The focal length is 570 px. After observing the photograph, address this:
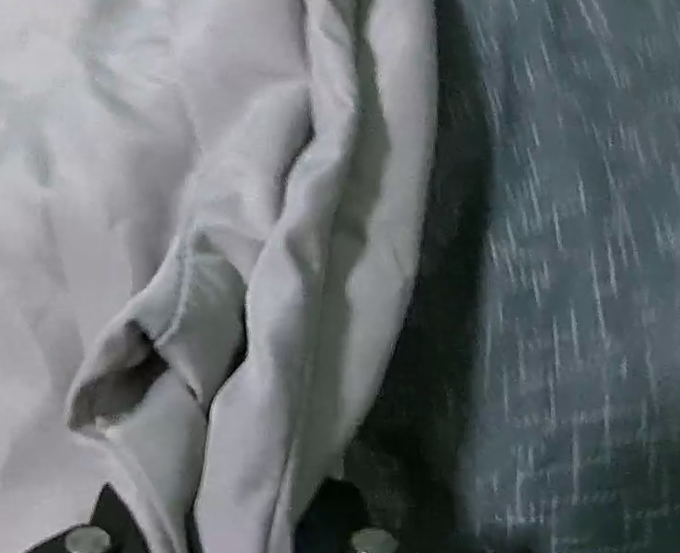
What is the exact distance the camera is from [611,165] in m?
0.152

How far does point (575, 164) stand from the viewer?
0.513 ft

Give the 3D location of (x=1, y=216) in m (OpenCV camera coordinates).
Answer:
(-0.098, -0.018, 0.144)

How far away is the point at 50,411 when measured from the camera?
0.120 m

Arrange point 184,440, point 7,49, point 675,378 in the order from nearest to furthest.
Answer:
point 184,440 → point 675,378 → point 7,49

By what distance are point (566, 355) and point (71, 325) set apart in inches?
4.90

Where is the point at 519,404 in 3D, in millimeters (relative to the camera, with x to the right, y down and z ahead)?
(46, 31, 136)

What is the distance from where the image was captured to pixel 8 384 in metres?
0.127

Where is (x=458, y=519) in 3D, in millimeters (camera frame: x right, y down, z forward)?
(31, 58, 128)

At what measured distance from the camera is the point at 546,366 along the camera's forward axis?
0.451ft

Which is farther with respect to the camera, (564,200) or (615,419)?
(564,200)

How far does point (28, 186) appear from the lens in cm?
14.7

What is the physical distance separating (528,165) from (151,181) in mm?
107

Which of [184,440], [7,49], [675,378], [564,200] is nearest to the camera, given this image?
[184,440]

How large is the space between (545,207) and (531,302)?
0.028m

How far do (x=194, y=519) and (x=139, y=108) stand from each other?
0.380 feet

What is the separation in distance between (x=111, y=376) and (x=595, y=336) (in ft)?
0.374

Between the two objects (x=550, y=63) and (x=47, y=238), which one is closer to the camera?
(x=47, y=238)

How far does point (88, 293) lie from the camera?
13.0 cm

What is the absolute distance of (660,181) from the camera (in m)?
0.145

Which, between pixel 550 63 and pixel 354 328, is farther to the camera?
pixel 550 63

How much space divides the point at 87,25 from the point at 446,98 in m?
0.129

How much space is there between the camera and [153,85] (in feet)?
0.505
